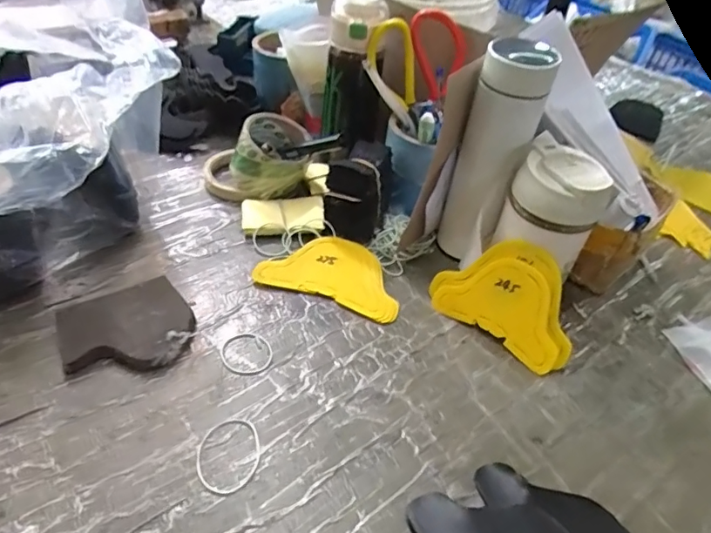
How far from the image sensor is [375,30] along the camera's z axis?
1.826 feet

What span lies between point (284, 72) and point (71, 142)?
1.408 feet

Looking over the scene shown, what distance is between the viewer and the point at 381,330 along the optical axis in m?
0.501

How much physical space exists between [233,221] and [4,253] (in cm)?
22.4

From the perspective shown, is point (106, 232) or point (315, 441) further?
point (106, 232)

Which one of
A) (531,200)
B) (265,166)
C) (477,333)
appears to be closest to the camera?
(531,200)

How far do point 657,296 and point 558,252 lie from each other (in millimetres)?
166

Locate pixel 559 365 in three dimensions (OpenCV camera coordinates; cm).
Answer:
(19.0, 9.2, 47.9)

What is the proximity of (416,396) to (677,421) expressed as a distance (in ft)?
0.766

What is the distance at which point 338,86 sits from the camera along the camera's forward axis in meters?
0.618

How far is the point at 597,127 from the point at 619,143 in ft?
0.109

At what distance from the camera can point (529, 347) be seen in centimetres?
48.5

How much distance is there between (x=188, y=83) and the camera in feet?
2.401

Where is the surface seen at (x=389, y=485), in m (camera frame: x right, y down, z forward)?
(0.025, 0.166, 0.391)

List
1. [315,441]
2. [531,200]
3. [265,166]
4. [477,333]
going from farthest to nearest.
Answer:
[265,166]
[477,333]
[531,200]
[315,441]

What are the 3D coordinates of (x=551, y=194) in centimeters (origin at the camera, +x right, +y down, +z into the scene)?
(17.0, -6.2, 44.6)

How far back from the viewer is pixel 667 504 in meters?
0.399

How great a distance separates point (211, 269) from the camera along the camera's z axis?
1.765 feet

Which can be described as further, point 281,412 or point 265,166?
point 265,166

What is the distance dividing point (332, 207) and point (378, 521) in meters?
0.324

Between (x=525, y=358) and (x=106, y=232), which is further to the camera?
(x=106, y=232)

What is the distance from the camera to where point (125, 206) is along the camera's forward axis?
540 millimetres

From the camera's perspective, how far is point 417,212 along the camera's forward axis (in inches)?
20.77
